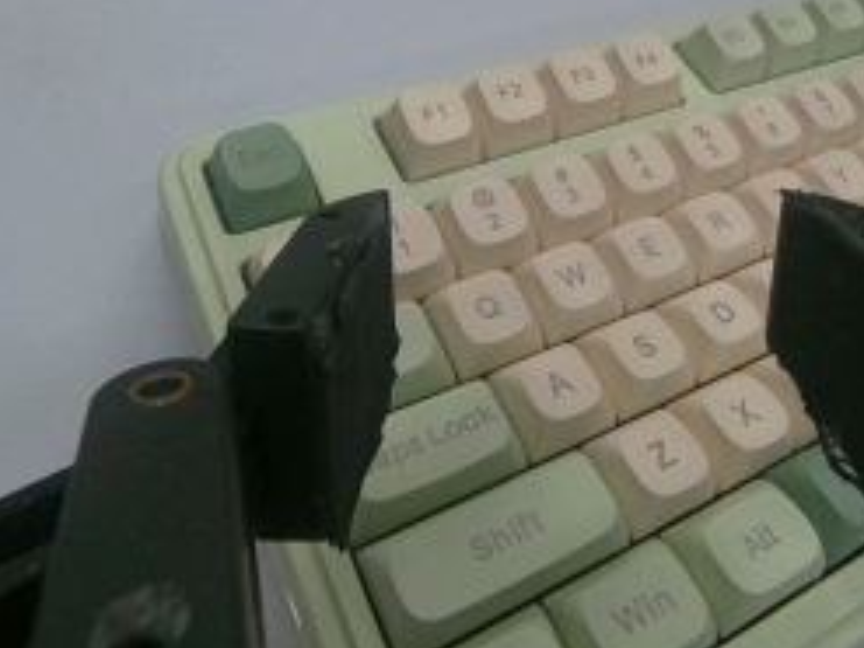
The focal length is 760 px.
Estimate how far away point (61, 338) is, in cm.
16.1
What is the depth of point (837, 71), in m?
0.206
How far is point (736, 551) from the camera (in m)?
0.121
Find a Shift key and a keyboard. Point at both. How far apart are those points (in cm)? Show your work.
Shift key: at (452, 572), depth ≈ 11.3 cm
Keyboard: at (606, 509), depth ≈ 12.2 cm
Offset in the image plane ≈ 2.5 cm
Depth offset = 12.2 - 11.3 = 0.9 cm
Distance = sqrt(offset in the image plane^2 + depth offset^2) = sqrt(2.5^2 + 0.9^2) = 2.7 cm
